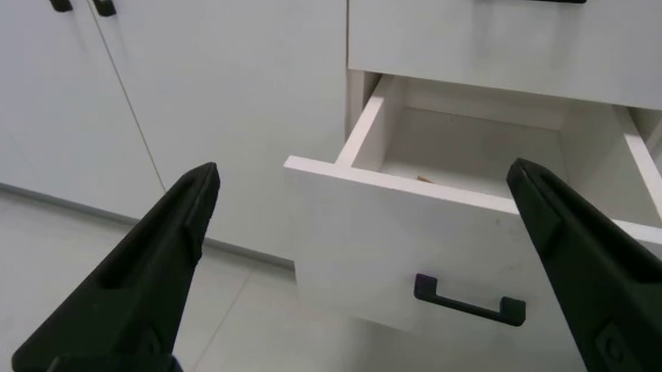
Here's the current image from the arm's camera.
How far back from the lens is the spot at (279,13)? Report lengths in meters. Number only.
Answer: 0.468
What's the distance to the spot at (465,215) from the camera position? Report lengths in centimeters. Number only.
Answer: 31.0
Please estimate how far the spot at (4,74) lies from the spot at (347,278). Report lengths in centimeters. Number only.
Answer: 72.5
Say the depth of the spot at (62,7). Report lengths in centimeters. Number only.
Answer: 55.0
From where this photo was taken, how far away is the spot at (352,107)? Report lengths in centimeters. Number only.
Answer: 52.1
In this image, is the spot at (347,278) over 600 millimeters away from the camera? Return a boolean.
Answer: False
